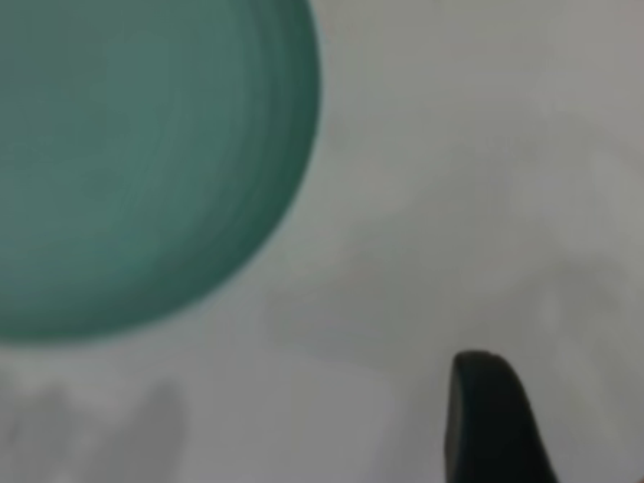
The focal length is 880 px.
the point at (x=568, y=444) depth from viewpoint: 39.1 cm
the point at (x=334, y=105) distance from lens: 36.6 cm
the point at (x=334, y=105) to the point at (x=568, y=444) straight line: 17.8 cm
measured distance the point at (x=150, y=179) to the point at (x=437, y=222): 12.6 cm
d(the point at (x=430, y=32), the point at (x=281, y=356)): 16.0 cm
